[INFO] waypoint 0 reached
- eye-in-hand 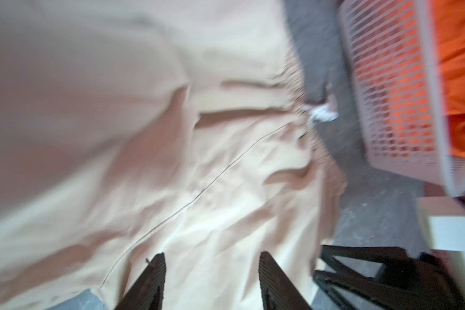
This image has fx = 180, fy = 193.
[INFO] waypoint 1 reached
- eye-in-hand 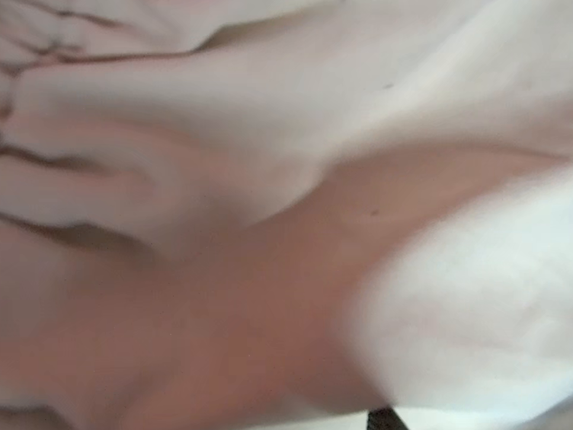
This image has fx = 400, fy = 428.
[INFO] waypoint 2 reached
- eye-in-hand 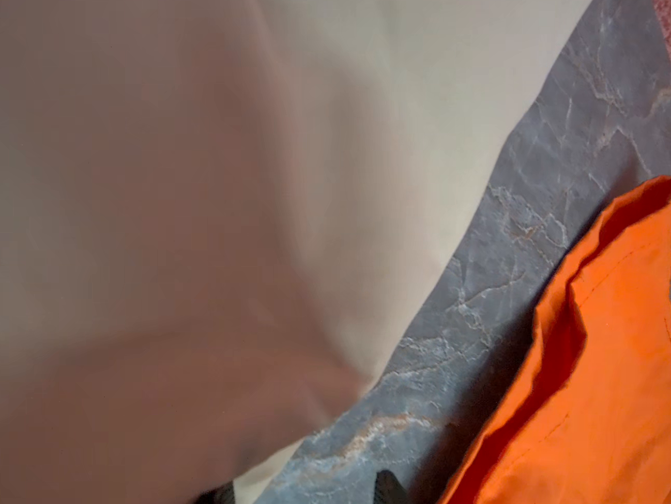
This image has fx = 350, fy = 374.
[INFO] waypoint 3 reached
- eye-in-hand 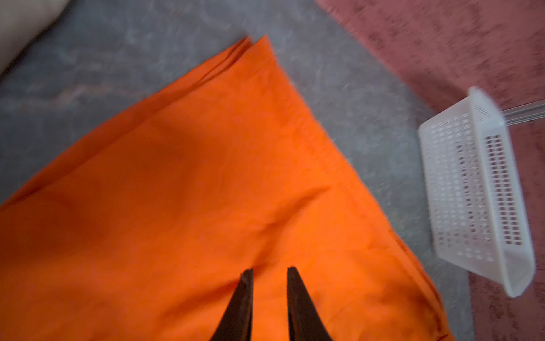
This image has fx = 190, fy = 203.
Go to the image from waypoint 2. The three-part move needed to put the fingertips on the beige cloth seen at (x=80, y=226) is 5cm to the left, 7cm up and 1cm forward.
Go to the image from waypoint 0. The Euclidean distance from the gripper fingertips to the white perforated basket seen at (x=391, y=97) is 36cm.
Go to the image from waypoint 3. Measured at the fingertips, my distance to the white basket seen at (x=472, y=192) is 44cm.
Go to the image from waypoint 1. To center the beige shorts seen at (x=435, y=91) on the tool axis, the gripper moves 5cm to the right and 6cm up.
